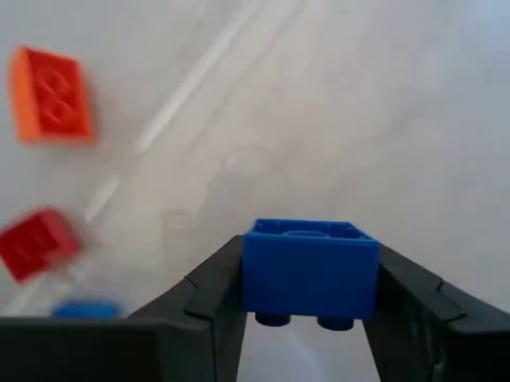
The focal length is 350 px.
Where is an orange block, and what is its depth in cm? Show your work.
Pixel: (50, 94)
Opposite edges: (50, 54), (52, 142)
Span in pixels = sqrt((52 - 50)**2 + (142 - 54)**2) = 88 px
Real span ~ 4.7 cm
Depth = focal length * real span / span in pixels = 350 * 4.7 / 88 = 18.7 cm
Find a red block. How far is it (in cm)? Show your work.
Pixel: (35, 244)
Opposite edges: (22, 218), (53, 270)
Span in pixels = sqrt((53 - 22)**2 + (270 - 218)**2) = 61 px
Real span ~ 3.2 cm
Depth = focal length * real span / span in pixels = 350 * 3.2 / 61 = 18.4 cm
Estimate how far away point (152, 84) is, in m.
0.21
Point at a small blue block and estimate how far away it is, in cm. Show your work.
Pixel: (310, 264)
Opposite edges: (243, 269), (377, 278)
Span in pixels = sqrt((377 - 243)**2 + (278 - 269)**2) = 134 px
Real span ~ 3.2 cm
Depth = focal length * real span / span in pixels = 350 * 3.2 / 134 = 8.4 cm
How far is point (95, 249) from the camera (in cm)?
20.6
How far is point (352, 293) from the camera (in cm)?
7.8
